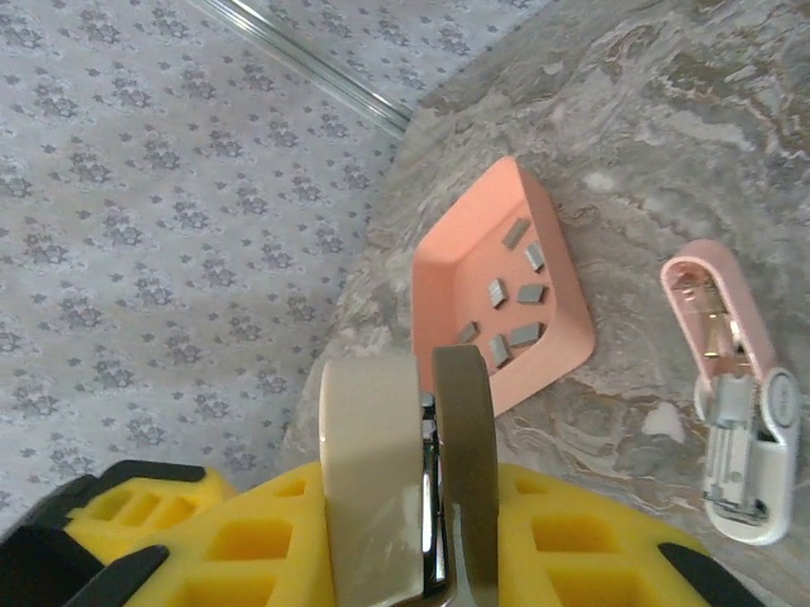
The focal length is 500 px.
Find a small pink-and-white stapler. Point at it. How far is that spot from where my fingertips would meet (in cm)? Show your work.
Where the fingertips would meet: pixel (412, 491), depth ≈ 9.3 cm
Small pink-and-white stapler: pixel (725, 367), depth ≈ 19.7 cm
Ahead = object depth - fingertip depth = 19.7 - 9.3 = 10.4 cm
Right of the fingertips ≈ 12.7 cm
Down from the fingertips ≈ -1.0 cm
Distance = √(ahead² + right² + down²) = √(10.4² + 12.7² + (-1.0)²) = 16.4 cm
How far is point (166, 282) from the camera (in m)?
0.665
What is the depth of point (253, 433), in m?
0.713
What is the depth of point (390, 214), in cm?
67.9
